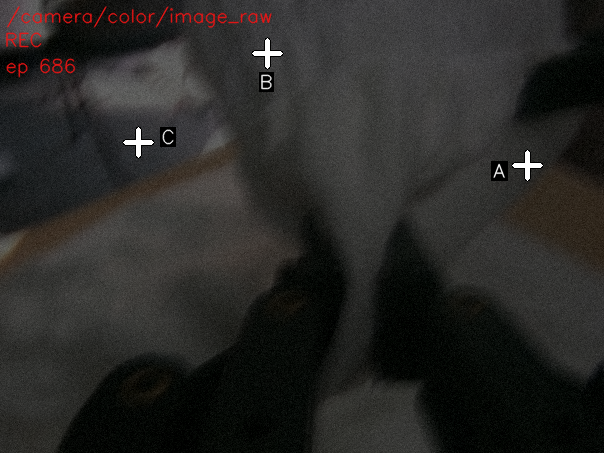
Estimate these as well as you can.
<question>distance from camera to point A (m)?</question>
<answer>0.179 metres</answer>
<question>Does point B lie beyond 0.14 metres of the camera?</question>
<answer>no</answer>
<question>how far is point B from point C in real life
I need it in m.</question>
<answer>1.540 metres</answer>
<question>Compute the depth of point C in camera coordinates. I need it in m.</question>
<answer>1.514 metres</answer>
